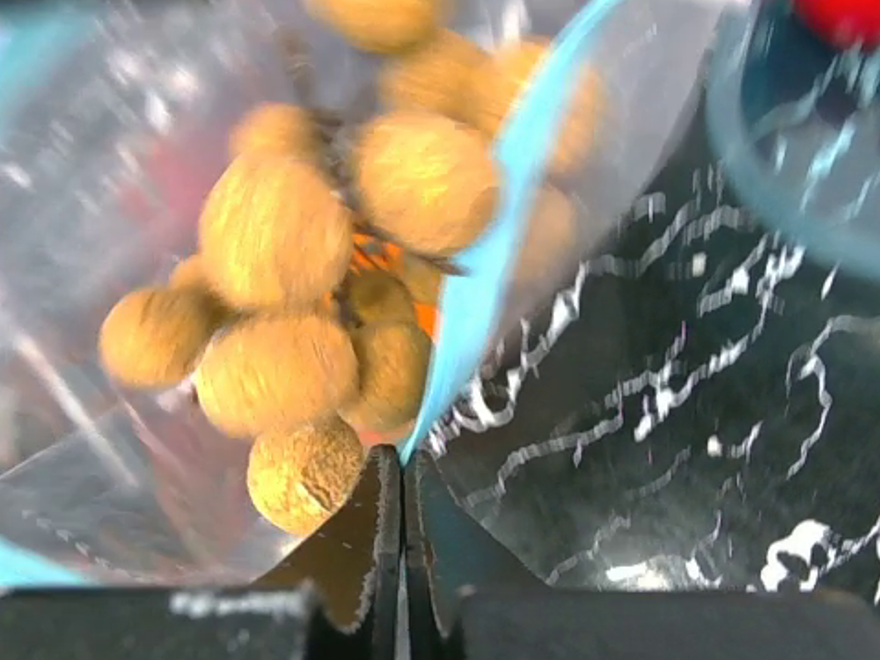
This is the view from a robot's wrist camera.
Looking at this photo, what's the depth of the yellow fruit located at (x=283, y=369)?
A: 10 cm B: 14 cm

B

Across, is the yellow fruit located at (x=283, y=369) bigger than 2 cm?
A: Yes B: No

A

